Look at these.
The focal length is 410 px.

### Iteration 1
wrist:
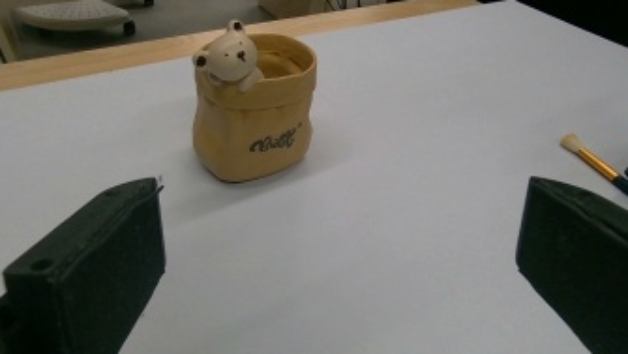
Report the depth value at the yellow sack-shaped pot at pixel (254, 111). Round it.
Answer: 0.24 meters
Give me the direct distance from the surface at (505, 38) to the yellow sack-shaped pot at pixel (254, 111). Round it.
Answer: 0.41 meters
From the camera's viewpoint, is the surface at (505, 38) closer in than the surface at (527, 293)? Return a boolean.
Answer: false

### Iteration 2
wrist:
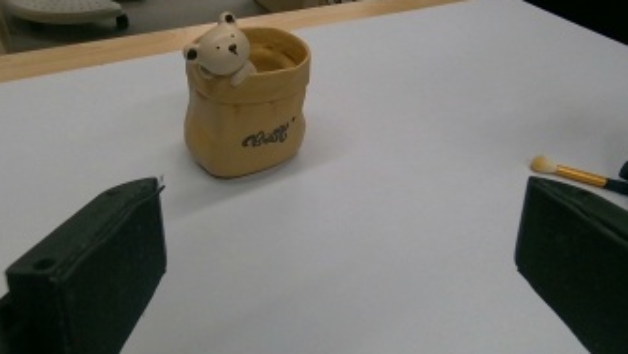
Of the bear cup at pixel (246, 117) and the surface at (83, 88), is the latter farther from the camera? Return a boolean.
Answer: true
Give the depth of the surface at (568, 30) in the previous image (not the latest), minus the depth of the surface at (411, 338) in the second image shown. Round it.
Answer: 0.36 meters
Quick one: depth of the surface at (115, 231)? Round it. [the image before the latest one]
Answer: 0.07 meters
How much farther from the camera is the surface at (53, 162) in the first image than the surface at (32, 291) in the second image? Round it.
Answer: 0.22 meters
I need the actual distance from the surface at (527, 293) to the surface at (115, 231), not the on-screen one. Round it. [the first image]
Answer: 0.23 meters
